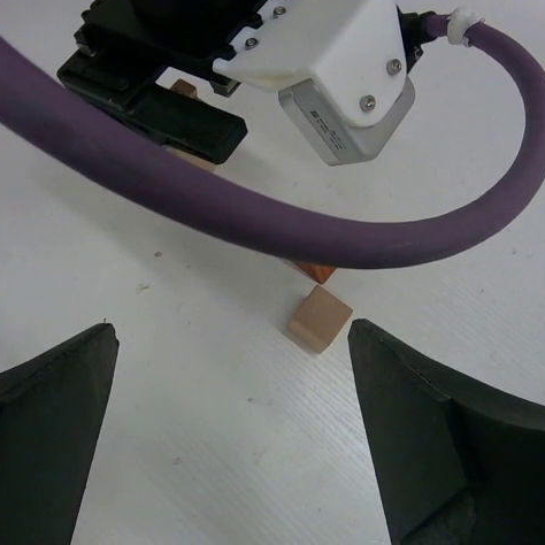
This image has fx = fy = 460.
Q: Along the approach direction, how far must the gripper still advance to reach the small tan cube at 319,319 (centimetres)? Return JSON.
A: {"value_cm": 8.4}
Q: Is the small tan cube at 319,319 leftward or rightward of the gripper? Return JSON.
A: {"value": "right"}
